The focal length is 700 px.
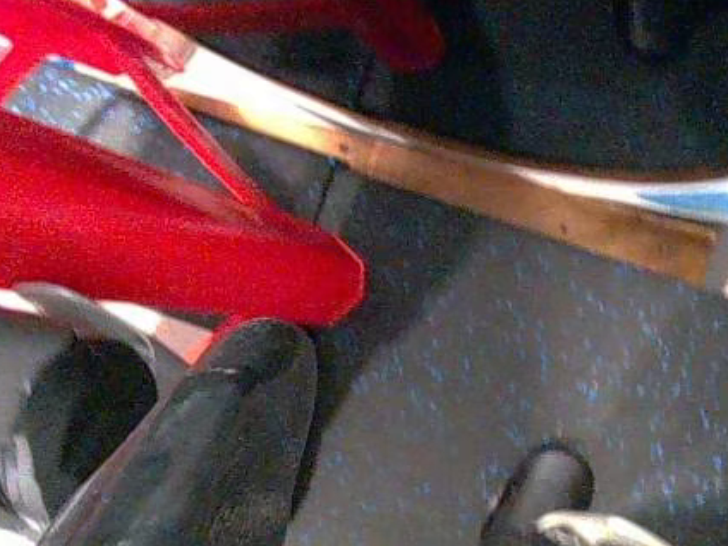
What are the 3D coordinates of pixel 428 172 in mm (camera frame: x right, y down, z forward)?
(65, -100, 692)

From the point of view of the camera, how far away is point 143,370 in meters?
0.385

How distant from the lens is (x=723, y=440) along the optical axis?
0.557m

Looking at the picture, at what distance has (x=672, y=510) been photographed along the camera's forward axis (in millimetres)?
564

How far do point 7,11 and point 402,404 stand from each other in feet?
1.539

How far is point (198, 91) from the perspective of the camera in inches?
30.59

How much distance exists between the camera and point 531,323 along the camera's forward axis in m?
0.609

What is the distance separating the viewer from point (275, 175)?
2.308 ft

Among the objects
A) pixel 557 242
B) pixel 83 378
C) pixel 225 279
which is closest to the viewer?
pixel 83 378

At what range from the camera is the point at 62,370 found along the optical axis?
12.57 inches

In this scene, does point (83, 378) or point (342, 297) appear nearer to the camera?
point (83, 378)

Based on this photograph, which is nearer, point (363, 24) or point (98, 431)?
point (98, 431)

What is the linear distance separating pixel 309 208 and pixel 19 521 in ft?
1.354

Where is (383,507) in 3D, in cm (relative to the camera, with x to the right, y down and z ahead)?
(1.9, 21.5, 62.9)

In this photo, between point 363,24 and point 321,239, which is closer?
point 363,24

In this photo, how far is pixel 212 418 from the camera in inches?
2.78

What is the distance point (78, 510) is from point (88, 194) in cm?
34.5

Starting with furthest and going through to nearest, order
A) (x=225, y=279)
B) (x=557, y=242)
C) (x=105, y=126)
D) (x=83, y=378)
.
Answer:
(x=105, y=126) → (x=557, y=242) → (x=225, y=279) → (x=83, y=378)

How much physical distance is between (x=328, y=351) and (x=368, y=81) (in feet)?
0.807

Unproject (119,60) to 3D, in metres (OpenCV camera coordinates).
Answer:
(-0.209, -0.183, 0.625)

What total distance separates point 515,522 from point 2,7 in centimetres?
58.9

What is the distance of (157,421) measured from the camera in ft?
0.233

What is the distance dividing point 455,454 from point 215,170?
1.049 ft
